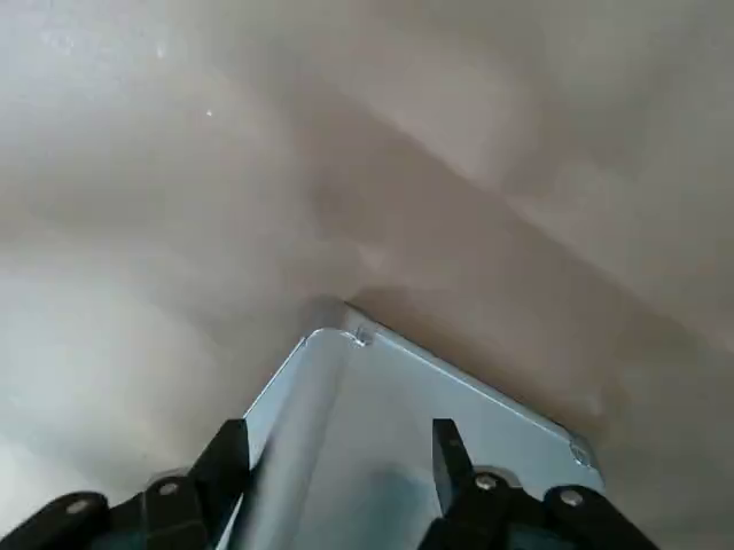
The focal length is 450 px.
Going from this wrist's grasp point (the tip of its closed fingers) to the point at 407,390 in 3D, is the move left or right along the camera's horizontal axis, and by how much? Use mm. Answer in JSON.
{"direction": "right", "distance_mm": 24}

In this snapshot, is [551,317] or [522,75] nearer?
[522,75]

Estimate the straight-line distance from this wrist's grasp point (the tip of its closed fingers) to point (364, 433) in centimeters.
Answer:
0.8

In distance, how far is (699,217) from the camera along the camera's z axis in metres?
0.157

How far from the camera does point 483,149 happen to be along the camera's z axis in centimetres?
15.9

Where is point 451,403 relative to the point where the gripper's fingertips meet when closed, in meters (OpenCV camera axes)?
(0.044, -0.001, 0.033)

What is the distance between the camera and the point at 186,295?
0.230 meters

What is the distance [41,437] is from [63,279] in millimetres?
194

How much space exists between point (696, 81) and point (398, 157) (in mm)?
96

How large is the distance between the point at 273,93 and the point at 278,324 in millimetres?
114

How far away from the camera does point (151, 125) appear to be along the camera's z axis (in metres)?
0.180

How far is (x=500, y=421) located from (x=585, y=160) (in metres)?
0.116

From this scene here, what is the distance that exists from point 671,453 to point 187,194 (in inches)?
10.57

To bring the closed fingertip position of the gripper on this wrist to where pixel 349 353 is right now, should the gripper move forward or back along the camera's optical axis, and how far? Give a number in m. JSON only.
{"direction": "forward", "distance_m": 0.022}

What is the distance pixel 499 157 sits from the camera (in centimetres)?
16.0

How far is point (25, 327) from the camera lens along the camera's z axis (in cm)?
27.5

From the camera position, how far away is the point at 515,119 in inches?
5.97

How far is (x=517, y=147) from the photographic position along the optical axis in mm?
156

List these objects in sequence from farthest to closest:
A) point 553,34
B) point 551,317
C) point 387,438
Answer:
point 551,317 → point 387,438 → point 553,34

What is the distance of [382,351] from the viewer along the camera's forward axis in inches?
7.45

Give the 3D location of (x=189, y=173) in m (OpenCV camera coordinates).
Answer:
(-0.076, -0.044, 0.189)

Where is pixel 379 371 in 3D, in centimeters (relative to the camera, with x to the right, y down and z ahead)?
(0.4, 3.8, 17.9)

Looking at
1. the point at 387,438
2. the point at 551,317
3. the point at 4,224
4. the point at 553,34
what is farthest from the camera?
the point at 4,224

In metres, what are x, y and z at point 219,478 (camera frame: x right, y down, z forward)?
(-0.039, 0.053, 0.116)

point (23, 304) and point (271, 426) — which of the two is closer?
point (271, 426)

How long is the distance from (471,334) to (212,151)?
5.47 inches

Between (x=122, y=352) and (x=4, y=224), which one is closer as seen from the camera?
(x=4, y=224)
